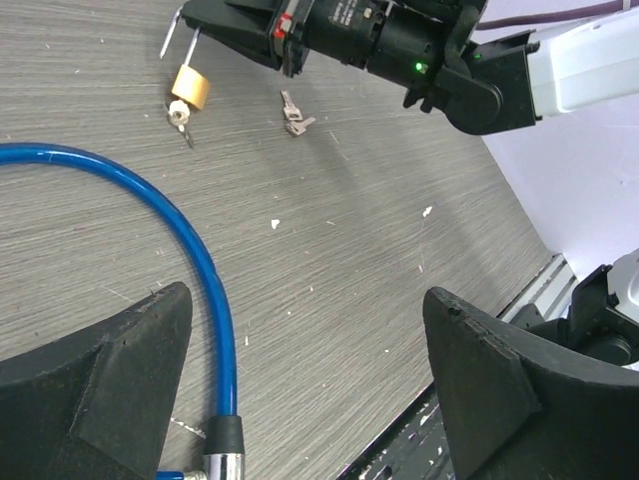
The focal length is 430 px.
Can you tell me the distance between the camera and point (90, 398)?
0.262ft

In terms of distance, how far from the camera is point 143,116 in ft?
1.073

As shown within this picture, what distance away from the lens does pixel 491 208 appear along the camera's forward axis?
2.112ft

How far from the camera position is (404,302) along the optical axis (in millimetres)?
429

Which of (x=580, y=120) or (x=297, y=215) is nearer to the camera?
(x=297, y=215)

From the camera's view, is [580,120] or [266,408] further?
[580,120]

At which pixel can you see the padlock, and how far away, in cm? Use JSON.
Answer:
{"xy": [191, 88], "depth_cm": 34.9}

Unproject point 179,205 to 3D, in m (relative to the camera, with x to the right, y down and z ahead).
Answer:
(-0.103, -0.025, 0.315)

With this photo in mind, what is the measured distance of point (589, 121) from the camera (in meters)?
0.649

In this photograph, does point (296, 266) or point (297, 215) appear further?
point (297, 215)

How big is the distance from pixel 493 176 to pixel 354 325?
0.446 metres

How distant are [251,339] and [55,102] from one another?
21.0 cm

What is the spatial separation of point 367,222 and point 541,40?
0.701 feet

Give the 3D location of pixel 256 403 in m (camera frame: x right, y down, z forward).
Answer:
(-0.043, 0.109, 0.287)

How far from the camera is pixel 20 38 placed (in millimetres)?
291

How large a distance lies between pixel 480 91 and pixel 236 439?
29.3 centimetres

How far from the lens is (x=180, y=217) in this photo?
29.9cm

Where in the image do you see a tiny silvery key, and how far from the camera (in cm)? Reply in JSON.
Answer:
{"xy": [293, 113], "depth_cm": 43.6}

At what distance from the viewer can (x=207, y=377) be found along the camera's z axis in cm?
27.4

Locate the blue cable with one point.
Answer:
(90,165)
